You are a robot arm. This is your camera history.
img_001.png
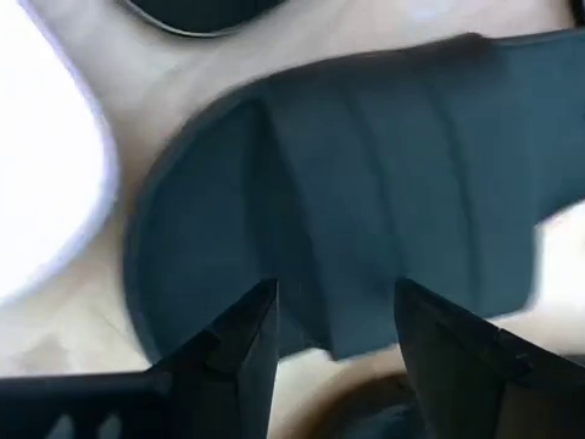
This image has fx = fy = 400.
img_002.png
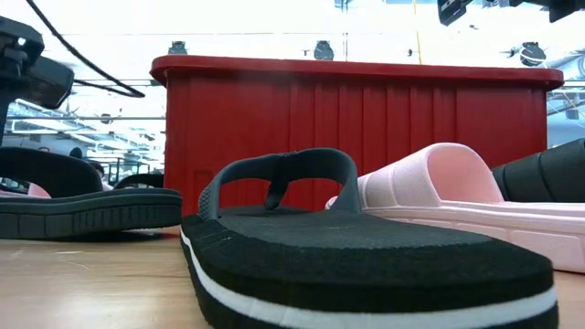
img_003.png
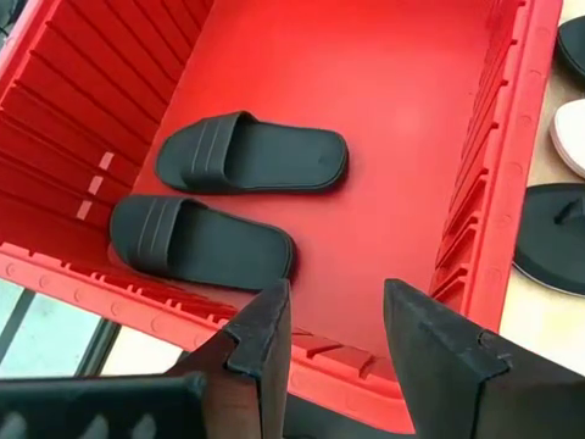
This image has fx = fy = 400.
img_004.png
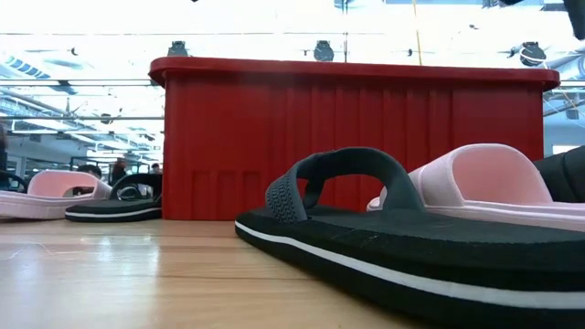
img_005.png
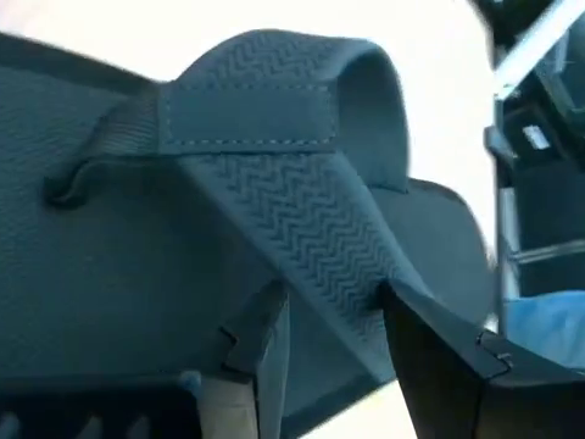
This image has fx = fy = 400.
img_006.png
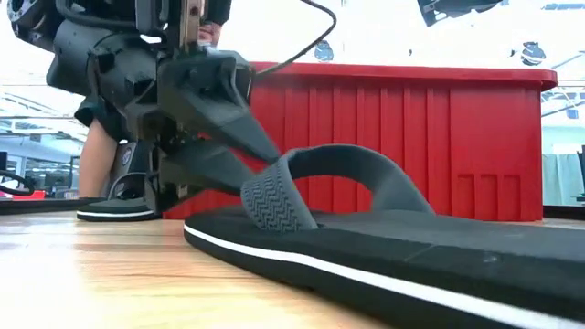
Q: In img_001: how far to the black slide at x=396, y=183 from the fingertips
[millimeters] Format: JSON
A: {"value_mm": 34}
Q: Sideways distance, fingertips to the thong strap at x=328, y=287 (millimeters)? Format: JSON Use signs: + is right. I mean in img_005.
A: {"right_mm": -3}
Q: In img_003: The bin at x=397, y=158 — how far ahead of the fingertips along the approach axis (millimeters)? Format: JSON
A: {"value_mm": 357}
